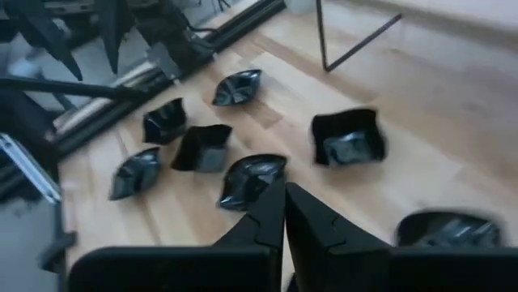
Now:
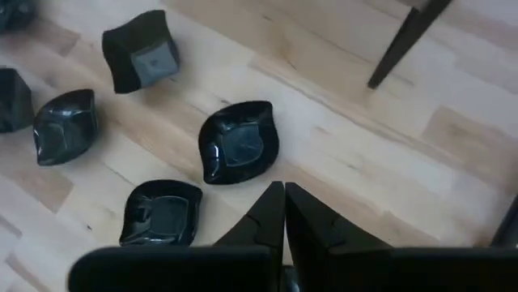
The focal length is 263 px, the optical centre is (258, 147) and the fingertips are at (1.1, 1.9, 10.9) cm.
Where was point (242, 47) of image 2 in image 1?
[448, 159]
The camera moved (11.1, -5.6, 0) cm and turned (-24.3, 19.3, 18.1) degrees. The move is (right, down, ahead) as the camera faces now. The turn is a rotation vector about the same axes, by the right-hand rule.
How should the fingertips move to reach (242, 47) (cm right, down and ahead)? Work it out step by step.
In image 1: (448, 159)
Lens distortion: small
Corrected for the turn = (448, 159) rotated by (24.3, -19.3, -18.1) degrees = (327, 6)
Shift in x = 327 - 242 = 85 px
Pixels from centre = 327 - 258 = 69 px
Depth = (focal length · move right - pixels from centre · move ahead) / shift = (263 · 11.1 - 69 · 0) / 85 = (2919.3 - 0) / 85 = 2919.3 / 85 = 34.3 cm
Right of the camera = (x - centre x) · depth / focal length = (242 - 258) · 34.3 / 263 = -2.1 cm
Down from the camera = (y - centre y) · depth / focal length = (47 - 147) · 34.3 / 263 = -13.0 cm
From the fingertips = (right, down, depth) - fingertips = (-2.1, -13.0, 34.3) - (1.1, 1.9, 10.9) = (-3.2, -14.9, 23.4) cm
Would closing now pinch that exact spot? no
